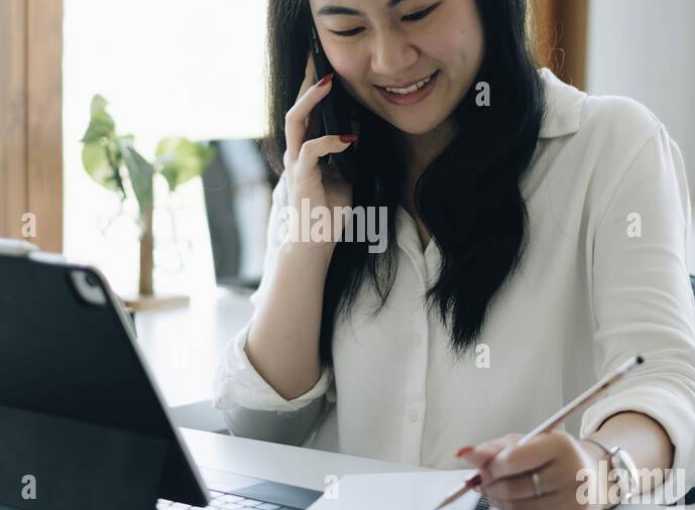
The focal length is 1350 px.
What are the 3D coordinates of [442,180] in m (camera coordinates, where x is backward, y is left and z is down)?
(-1.46, -0.10, -0.08)

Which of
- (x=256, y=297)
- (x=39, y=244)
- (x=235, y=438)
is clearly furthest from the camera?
(x=39, y=244)

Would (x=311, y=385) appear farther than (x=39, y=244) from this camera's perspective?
No

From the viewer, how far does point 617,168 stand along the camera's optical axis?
141cm

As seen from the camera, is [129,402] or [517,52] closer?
[129,402]

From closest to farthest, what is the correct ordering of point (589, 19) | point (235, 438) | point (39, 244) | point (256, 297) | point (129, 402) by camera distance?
point (129, 402) → point (235, 438) → point (256, 297) → point (39, 244) → point (589, 19)

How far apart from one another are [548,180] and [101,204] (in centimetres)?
102

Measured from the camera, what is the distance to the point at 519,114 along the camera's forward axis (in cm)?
145

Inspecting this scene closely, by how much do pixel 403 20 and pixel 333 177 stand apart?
9.0 inches

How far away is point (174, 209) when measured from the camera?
90.5 inches

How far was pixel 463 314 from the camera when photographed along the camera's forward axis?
1.41m

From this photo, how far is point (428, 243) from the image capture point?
1.49m

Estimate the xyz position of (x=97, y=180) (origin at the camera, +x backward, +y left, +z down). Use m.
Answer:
(-2.14, 0.40, -0.12)

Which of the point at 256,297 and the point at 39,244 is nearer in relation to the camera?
the point at 256,297

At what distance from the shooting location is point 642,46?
316 centimetres

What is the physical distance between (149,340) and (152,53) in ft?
2.06

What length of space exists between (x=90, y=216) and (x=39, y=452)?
1.29 metres

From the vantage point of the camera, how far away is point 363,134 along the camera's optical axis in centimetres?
157

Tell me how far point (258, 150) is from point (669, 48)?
4.31 feet

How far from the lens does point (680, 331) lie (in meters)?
1.26

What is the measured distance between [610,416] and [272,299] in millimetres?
427

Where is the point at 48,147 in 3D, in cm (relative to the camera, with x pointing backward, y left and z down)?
(-212, 47, -17)

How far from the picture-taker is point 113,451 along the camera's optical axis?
3.12 feet
